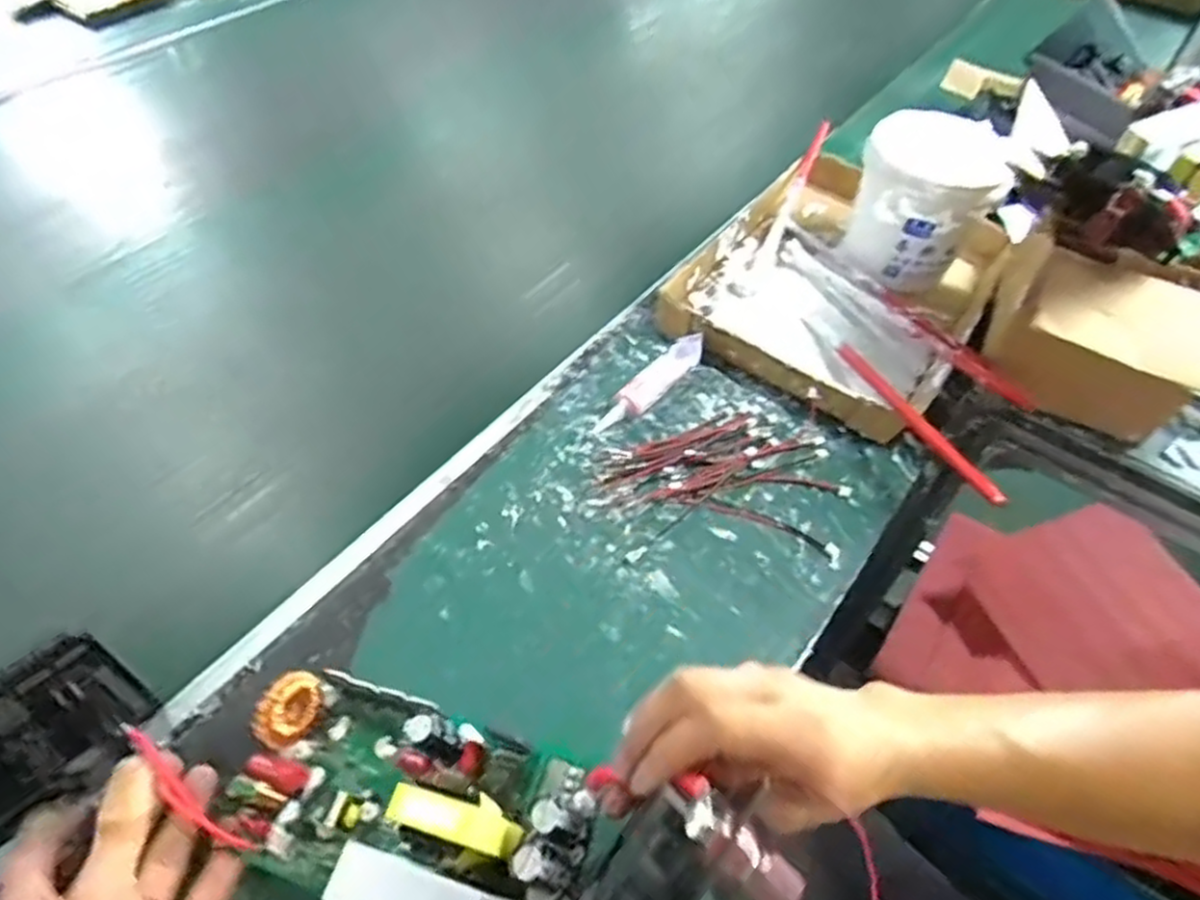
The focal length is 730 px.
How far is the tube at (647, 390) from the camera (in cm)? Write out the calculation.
Edge pixels: (595, 434), (703, 336)
Real size ≈ 11.8 cm
Apparent size = √((703 − 595)² + (434 − 336)²) = 146 px
Depth = focal length × real size ÷ apparent size = 730 × 11.8 ÷ 146 = 59.0 cm
